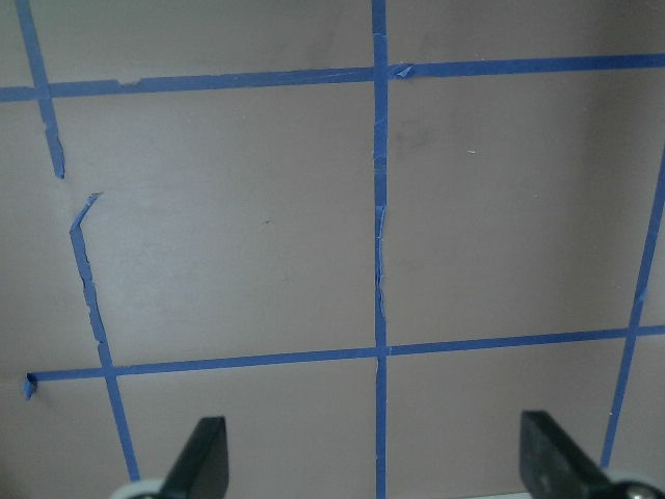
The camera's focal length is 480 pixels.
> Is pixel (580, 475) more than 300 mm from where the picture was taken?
No.
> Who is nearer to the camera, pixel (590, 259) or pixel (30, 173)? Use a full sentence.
Of pixel (590, 259) and pixel (30, 173), nearest the camera position is pixel (30, 173).
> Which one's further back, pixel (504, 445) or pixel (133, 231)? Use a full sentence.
Of pixel (504, 445) and pixel (133, 231), the more distant from the viewpoint is pixel (504, 445).
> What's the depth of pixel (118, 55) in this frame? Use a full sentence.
Measured from the camera, pixel (118, 55) is 336 mm away.
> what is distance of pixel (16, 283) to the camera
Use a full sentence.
Along the camera's viewing axis, pixel (16, 283) is 390 mm out.
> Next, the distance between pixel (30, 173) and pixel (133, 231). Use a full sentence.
The real-world distance between pixel (30, 173) and pixel (133, 231) is approximately 84 mm.
